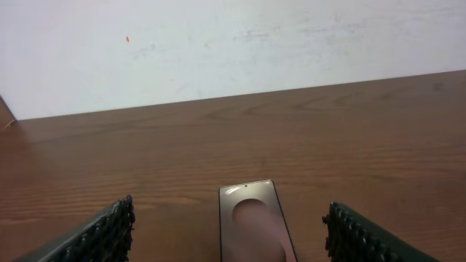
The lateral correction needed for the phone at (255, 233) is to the right.
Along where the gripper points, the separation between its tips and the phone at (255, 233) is 116 mm.
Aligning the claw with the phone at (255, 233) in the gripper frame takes 23 mm right and 148 mm down.
